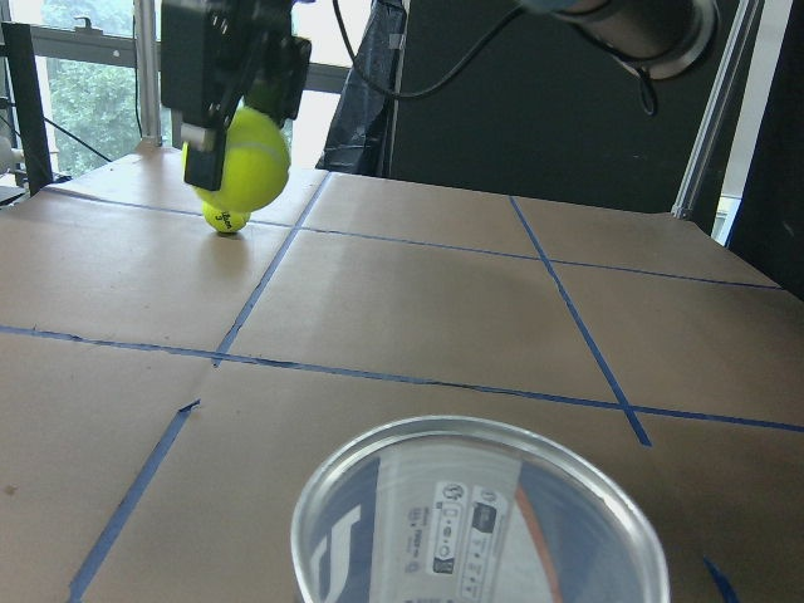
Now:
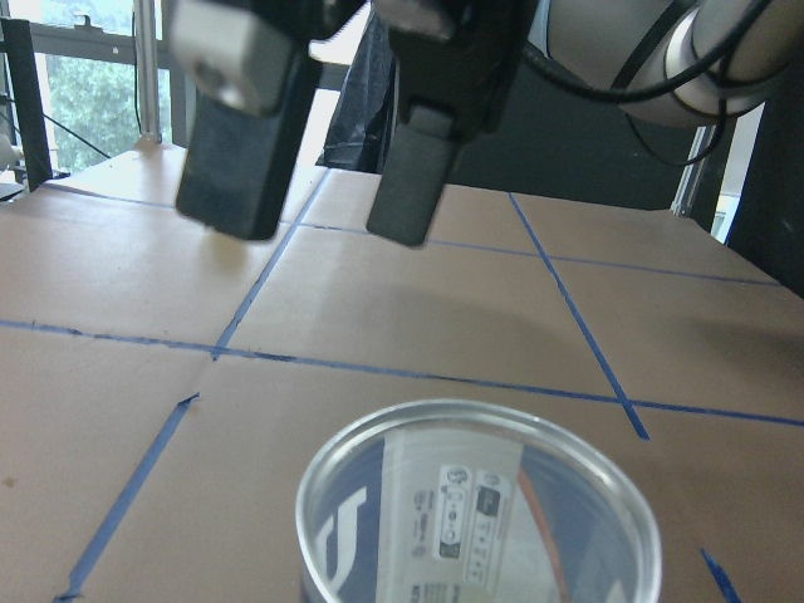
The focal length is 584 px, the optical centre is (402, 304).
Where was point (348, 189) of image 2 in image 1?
[349, 192]
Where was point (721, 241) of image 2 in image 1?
[722, 244]
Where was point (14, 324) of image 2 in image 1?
[14, 330]
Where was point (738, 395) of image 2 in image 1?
[739, 400]
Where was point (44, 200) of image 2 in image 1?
[45, 204]
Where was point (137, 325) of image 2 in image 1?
[138, 331]
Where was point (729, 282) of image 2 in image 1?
[730, 285]
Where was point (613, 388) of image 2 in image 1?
[615, 394]
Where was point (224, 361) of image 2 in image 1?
[225, 367]
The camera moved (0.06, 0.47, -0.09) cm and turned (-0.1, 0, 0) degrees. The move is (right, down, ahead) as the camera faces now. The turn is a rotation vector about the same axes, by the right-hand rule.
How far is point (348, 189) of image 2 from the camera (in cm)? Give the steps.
Match in image 1: (349, 192)
Lens distortion: small
With the camera's turn undone = (349, 192) rotated by (0.1, 0, 0) degrees = (349, 191)
Shift in y = 191 - 189 = 2 px, too small to triangulate
Estimated depth ≈ 115.4 cm
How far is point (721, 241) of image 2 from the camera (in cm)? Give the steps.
Match in image 1: (722, 244)
Lens distortion: small
With the camera's turn undone = (722, 244) rotated by (0.1, 0, 0) degrees = (722, 243)
Shift in y = 243 - 241 = 2 px, too small to triangulate
Estimated depth ≈ 121.7 cm
